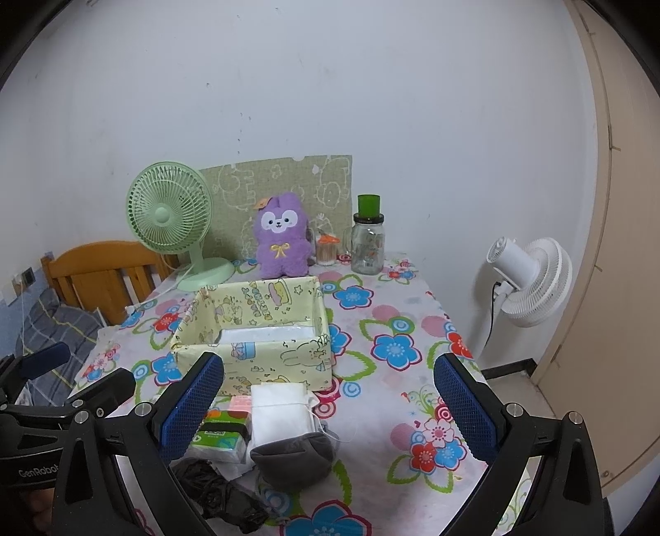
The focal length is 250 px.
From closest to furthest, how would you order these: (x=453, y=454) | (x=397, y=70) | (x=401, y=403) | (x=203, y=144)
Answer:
1. (x=453, y=454)
2. (x=401, y=403)
3. (x=397, y=70)
4. (x=203, y=144)

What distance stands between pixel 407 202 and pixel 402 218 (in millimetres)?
50

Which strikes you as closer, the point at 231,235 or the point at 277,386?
the point at 277,386

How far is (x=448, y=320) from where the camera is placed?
0.438 m

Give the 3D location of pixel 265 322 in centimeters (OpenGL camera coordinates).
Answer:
(-10.7, -6.9, -42.0)

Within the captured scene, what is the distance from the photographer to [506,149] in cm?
57.2

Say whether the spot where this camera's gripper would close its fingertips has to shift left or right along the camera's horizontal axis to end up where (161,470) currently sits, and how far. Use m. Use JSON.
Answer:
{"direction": "left", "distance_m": 0.044}

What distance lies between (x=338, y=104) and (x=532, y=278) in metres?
0.713

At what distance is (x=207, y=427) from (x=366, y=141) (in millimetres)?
687

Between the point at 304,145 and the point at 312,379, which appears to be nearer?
the point at 312,379

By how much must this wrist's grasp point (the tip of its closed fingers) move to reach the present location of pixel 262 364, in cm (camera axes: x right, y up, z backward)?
(-7.7, -5.9, -14.6)

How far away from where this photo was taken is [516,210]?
66.3cm

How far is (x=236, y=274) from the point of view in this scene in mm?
650

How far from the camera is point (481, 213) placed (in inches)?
26.60

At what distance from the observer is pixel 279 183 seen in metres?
0.642

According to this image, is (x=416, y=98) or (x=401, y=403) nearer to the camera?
(x=401, y=403)

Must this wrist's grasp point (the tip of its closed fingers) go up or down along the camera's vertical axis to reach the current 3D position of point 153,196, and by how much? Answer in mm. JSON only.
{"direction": "up", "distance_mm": 218}

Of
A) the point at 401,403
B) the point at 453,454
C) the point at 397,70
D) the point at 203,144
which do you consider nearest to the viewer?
the point at 453,454

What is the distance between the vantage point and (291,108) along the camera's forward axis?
1.784 feet

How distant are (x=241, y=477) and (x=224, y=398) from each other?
122 millimetres

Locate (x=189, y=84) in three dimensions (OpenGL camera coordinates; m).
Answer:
(-0.396, 0.564, -0.474)

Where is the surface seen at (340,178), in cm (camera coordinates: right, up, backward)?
(3.3, 27.7, -64.0)

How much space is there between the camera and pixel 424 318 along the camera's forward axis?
450 mm

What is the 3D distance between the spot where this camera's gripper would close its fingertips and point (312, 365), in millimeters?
172

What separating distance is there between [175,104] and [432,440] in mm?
938

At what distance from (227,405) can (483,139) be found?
887 millimetres

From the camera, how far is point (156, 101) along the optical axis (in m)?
0.481
